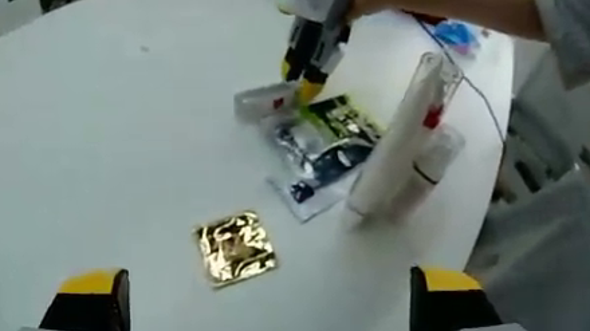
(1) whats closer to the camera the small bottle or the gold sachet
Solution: gold sachet
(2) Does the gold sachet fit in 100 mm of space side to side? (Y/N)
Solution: Y
